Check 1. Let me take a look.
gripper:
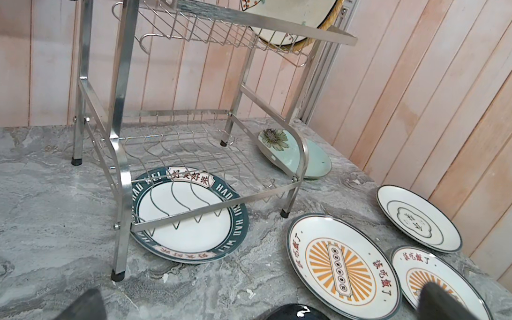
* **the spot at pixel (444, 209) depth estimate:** 81.3 cm
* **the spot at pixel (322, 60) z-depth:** 99.5 cm
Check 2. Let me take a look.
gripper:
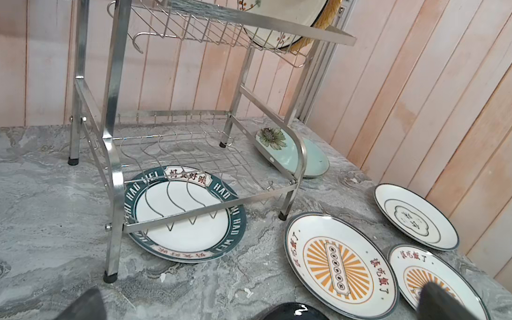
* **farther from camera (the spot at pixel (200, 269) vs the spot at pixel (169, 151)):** The spot at pixel (169, 151)
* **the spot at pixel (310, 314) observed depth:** 44.4 cm
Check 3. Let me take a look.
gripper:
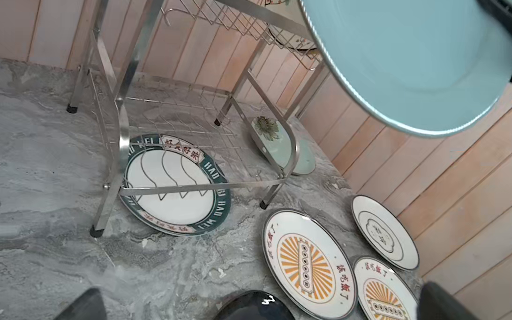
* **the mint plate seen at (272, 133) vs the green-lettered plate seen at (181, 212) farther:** The mint plate
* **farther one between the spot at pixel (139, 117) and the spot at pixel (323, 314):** The spot at pixel (139, 117)
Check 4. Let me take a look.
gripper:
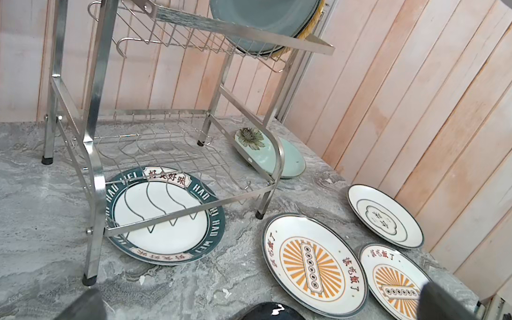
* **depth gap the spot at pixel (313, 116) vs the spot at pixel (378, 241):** 30.8 cm
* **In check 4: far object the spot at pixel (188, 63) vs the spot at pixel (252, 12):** The spot at pixel (188, 63)
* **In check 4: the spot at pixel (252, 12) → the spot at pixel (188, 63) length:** 34.5 cm
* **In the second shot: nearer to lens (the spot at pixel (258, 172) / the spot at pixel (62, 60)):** The spot at pixel (62, 60)
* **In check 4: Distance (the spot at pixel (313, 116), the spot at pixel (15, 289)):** 84.8 cm
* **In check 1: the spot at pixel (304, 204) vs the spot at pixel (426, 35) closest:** The spot at pixel (304, 204)
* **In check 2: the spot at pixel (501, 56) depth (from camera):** 67.7 cm
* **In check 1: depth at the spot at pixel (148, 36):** 65.1 cm
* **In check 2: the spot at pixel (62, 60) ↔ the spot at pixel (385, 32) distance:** 80.0 cm
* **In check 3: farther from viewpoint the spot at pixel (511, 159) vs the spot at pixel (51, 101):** The spot at pixel (511, 159)
